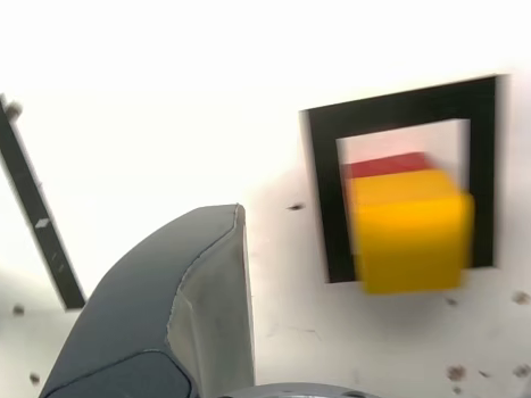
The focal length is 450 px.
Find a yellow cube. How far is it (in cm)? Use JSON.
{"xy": [409, 216], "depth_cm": 16.5}
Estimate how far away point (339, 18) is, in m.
0.21
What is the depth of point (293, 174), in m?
0.25
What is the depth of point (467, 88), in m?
0.22
